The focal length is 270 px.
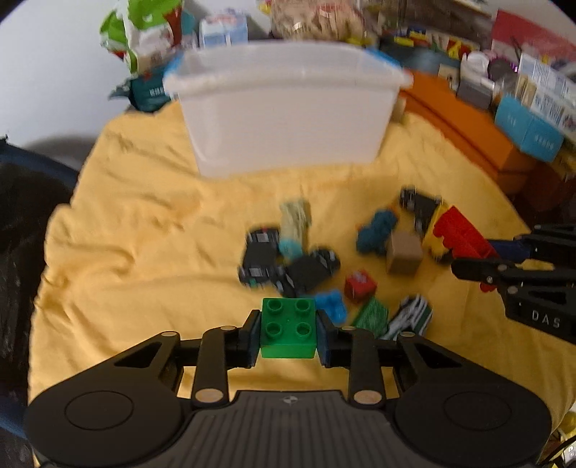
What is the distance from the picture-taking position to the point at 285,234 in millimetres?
246

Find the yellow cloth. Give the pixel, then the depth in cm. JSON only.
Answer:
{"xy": [144, 234], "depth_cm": 25.3}

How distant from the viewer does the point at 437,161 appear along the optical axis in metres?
0.334

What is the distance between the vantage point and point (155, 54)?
0.401 meters

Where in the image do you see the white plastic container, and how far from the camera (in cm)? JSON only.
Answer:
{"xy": [284, 108], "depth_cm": 25.0}

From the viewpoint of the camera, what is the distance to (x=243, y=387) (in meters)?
0.175

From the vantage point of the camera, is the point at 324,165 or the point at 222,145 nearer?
the point at 222,145

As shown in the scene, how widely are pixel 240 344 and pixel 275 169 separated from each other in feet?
0.861

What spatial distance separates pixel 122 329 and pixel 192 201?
15.7 cm

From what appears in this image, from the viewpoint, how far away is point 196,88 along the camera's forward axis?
0.656 feet

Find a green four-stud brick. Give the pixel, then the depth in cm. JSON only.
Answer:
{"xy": [287, 326], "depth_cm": 14.0}

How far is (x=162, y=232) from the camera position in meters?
0.259

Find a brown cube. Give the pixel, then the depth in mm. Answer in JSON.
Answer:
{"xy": [403, 252], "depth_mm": 227}

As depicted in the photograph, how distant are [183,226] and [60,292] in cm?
15.9

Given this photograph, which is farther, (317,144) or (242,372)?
(317,144)

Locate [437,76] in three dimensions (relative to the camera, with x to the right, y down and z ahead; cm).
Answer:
(35.1, -41.9, 45.2)

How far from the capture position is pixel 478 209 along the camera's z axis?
11.46 inches

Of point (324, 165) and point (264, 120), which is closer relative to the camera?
point (264, 120)

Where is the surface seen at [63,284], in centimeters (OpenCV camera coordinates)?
(-23.7, 3.2, 21.0)

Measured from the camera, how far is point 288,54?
327 millimetres

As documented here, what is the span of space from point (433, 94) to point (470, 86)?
0.085m

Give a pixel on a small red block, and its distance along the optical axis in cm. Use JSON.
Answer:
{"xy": [360, 286], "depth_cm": 21.6}
